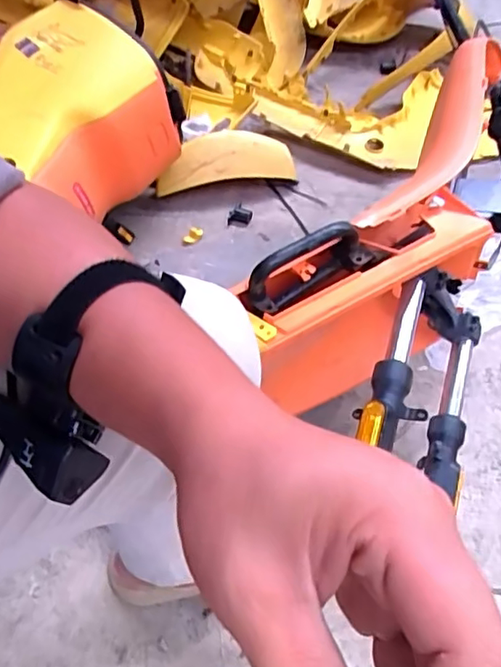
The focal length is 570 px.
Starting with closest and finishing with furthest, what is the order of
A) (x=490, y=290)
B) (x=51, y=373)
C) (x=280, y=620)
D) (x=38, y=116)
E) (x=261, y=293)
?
(x=280, y=620) < (x=51, y=373) < (x=261, y=293) < (x=38, y=116) < (x=490, y=290)

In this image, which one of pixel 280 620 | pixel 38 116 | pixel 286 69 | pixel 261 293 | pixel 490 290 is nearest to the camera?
pixel 280 620

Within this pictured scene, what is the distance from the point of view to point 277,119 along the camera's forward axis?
137.0 centimetres

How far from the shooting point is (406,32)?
2056 mm

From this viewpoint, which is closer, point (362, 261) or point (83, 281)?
point (83, 281)

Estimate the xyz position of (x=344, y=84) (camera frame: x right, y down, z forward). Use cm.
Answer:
(28.3, -76.1, 174.0)

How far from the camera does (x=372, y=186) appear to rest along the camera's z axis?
51.33 inches

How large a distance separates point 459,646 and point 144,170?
3.146ft

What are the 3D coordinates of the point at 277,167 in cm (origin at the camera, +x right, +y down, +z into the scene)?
(5.6, -35.6, 121.7)

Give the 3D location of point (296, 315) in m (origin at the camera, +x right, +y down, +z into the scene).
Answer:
(0.051, -0.021, 0.644)

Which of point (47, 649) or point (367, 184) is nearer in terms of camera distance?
point (47, 649)

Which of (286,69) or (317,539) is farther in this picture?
(286,69)

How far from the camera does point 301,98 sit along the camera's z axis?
56.45 inches

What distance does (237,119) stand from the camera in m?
1.321

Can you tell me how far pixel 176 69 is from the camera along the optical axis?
143.6cm

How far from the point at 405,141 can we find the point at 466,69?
56.9 cm

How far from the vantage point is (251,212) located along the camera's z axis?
1.172 metres

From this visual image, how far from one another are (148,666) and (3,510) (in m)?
0.443

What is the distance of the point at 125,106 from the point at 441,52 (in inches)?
41.07

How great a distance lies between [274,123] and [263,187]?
0.740 feet

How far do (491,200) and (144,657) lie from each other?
761 mm

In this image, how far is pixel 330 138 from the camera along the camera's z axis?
1362 mm

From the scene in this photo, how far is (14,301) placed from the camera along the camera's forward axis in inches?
10.67
